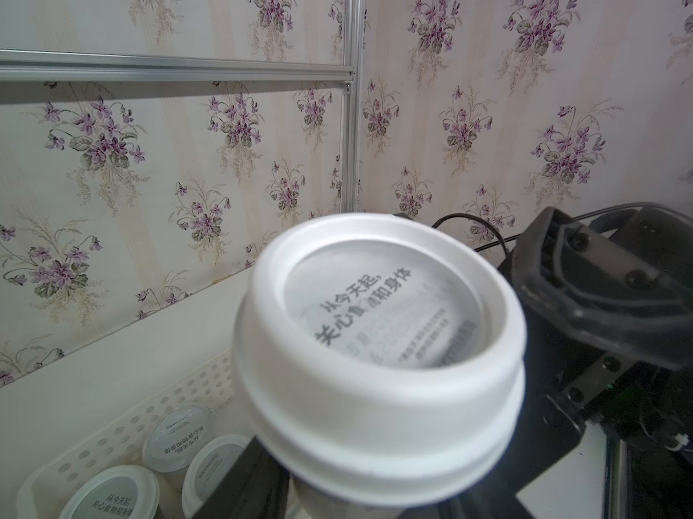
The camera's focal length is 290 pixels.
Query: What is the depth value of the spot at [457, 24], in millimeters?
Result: It's about 588 mm away.
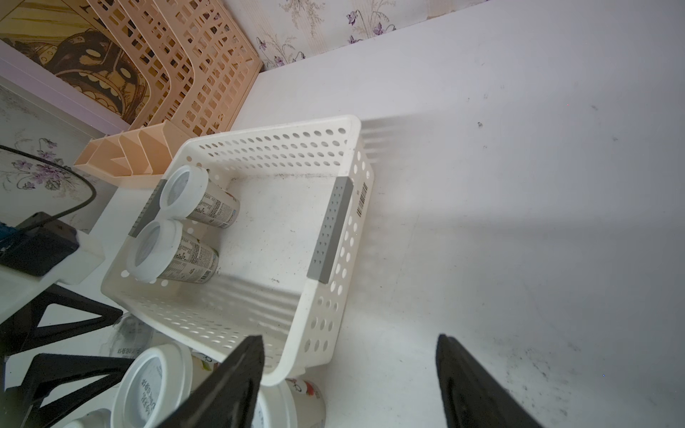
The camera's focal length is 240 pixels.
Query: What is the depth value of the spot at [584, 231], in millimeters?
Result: It's about 186 mm away.
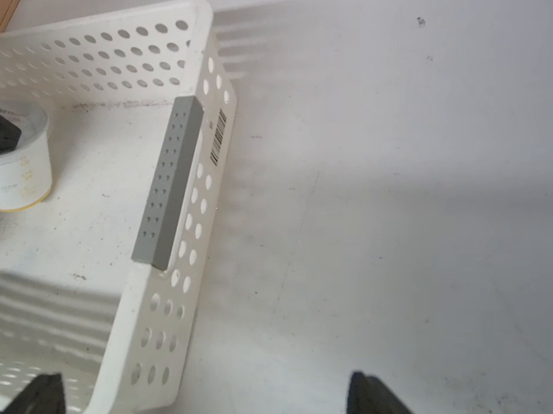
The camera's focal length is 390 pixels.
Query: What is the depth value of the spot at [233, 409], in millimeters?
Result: It's about 216 mm away.
